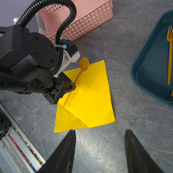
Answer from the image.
- my fingertips and the spoon @ (x=84, y=64), less than 600 millimeters apart?
= Yes.
- to reach the pink perforated basket @ (x=94, y=17) the gripper should move how much each direction in its frame
Use millimetres.
= left: 15, up: 91 and forward: 376
- Is the dark blue tray @ (x=133, y=69) inside 400 millimeters of the manipulator's finger tips?
= Yes.
- How deep is the fork @ (x=170, y=53) relative to the fingertips, in the gripper's pointing direction? Use millimetres. Just the number.
= 252
- In a straight line, how far is the yellow paper napkin @ (x=90, y=99) from the fingertips? Use millimetres. Just the number.
= 264
